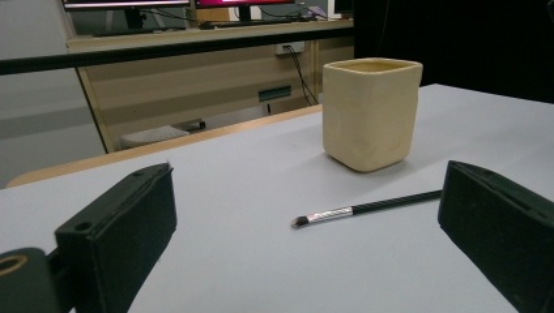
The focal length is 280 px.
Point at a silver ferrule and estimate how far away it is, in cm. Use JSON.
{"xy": [342, 211], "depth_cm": 24.9}
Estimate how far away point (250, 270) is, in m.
0.201
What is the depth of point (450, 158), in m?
0.331
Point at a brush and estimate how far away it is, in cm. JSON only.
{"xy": [302, 221], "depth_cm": 24.0}
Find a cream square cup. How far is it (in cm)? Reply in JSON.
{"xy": [370, 85], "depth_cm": 26.2}
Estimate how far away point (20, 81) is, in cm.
105.1
